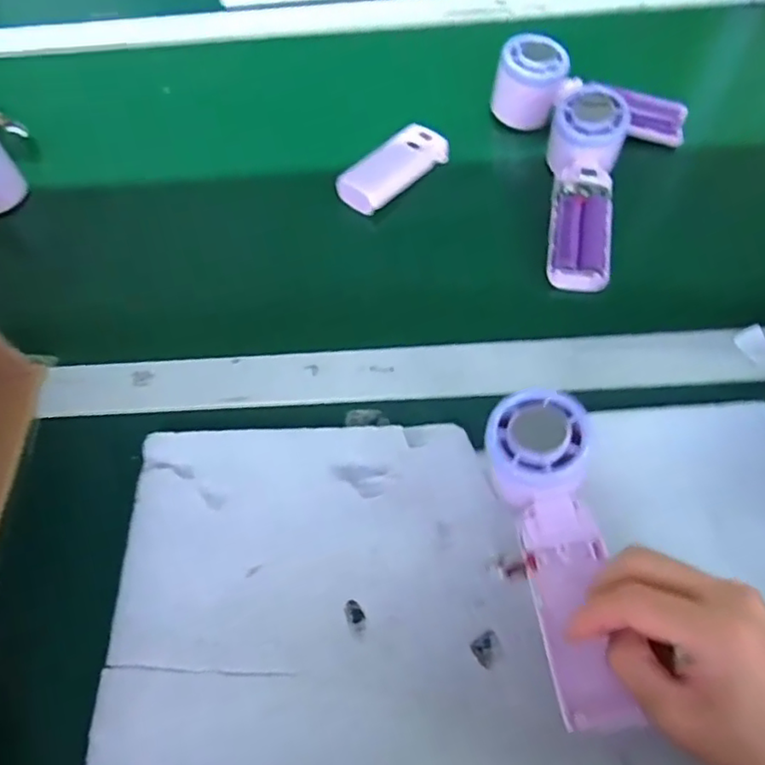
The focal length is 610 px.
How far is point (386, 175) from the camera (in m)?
0.511
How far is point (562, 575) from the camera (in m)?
0.303
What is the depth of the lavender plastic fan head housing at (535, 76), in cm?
53.3
